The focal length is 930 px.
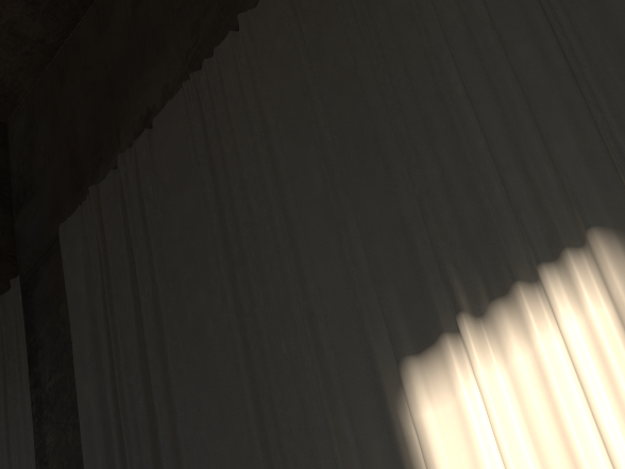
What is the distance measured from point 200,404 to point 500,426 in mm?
3305

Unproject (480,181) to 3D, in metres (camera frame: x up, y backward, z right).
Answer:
(0.35, -6.38, 1.13)

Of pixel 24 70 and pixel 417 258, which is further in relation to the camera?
pixel 24 70

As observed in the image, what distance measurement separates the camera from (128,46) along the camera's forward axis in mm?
11395

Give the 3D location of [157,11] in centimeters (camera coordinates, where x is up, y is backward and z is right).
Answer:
(241, -1107, -169)

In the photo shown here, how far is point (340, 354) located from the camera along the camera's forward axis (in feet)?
22.6

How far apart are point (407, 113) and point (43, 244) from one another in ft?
20.0

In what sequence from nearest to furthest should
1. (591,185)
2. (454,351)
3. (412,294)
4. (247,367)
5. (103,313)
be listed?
(591,185), (454,351), (412,294), (247,367), (103,313)

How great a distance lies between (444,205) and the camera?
21.8 ft

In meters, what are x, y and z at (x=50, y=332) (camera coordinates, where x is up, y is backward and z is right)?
(-1.14, -10.95, -3.01)

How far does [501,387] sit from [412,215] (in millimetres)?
1574

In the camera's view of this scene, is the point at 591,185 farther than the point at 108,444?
No

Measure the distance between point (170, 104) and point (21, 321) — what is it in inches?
130

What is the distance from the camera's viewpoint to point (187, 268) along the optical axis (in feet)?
29.0

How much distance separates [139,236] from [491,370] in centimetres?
479

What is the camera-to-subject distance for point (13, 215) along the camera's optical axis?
1261 centimetres

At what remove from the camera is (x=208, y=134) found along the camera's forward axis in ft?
30.1

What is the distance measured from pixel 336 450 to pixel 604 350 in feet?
7.23

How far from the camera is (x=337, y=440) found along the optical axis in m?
6.64

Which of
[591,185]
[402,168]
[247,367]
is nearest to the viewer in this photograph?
[591,185]

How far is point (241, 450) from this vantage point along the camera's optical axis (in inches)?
294

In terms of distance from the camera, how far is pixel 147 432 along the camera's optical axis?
849cm
